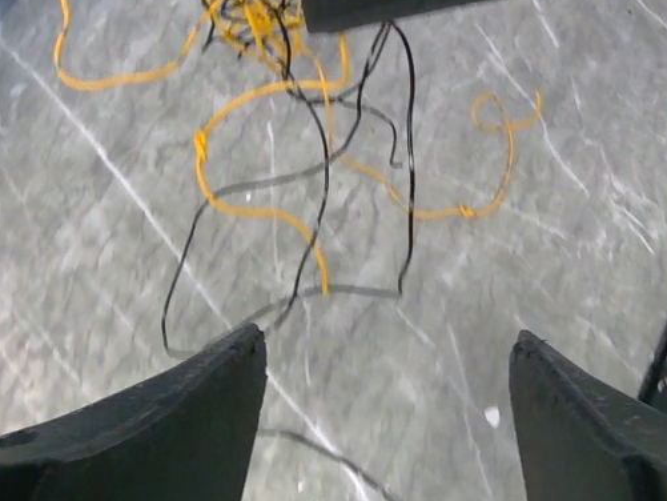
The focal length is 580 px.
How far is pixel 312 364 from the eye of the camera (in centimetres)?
30.9

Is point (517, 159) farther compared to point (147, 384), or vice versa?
point (517, 159)

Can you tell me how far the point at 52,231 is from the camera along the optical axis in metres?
0.32

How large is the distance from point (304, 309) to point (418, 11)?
18.8 cm

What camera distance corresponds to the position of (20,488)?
0.194 feet

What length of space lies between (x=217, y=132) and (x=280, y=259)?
0.08 m

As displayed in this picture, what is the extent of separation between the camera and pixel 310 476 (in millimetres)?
294

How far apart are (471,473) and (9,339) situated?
0.24 m

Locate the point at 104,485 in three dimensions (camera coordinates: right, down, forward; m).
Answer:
(-0.028, 0.029, 0.074)

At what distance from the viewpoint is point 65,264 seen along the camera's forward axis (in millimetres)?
316

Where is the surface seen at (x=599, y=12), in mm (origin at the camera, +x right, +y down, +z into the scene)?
(183, -164, 380)

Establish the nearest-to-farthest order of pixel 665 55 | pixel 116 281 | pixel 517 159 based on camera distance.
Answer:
pixel 116 281, pixel 517 159, pixel 665 55

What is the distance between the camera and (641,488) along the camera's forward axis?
59 millimetres

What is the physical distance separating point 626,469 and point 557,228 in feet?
0.96

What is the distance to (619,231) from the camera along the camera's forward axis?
33.9 centimetres

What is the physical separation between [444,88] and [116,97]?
0.19 metres

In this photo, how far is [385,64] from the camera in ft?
1.18

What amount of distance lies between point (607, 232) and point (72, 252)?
0.30 meters

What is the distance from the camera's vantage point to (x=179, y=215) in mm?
326

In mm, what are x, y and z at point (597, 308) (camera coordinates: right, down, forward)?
(157, 34, 325)

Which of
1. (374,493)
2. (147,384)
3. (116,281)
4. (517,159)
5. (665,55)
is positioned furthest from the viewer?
(665,55)

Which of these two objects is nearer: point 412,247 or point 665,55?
point 412,247

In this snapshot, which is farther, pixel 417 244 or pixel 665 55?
pixel 665 55
